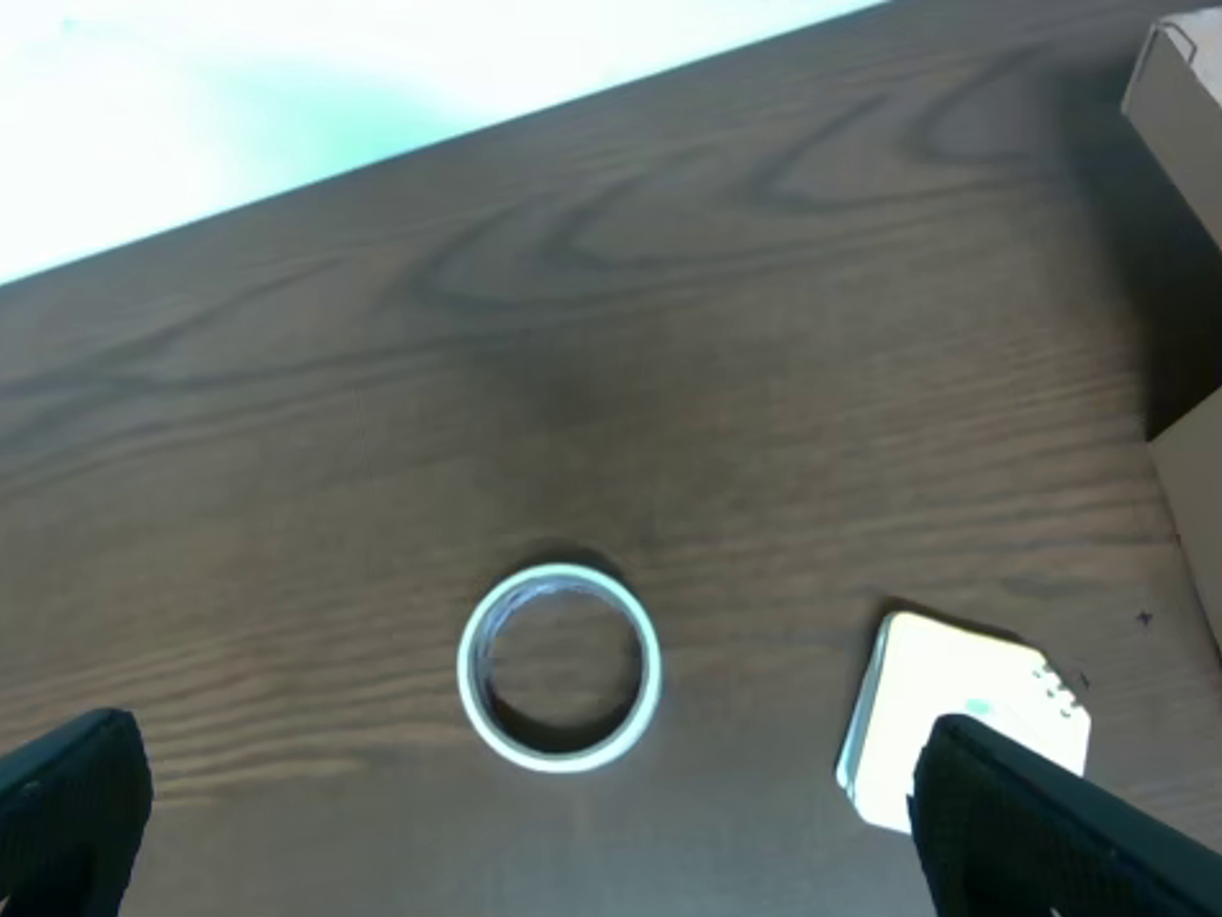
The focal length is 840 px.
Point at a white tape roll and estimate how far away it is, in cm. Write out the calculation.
Location: (548, 579)
Edge pixels: (458, 667), (661, 667)
Size in the image = 661 - 458 = 203 px
True size: about 9.0 cm
Depth = focal length * true size / size in the image = 840 * 9.0 / 203 = 37.2 cm
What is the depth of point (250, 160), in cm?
50.4
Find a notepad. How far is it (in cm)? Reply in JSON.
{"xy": [946, 669], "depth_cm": 34.3}
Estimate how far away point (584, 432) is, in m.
0.433
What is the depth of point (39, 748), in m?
0.081
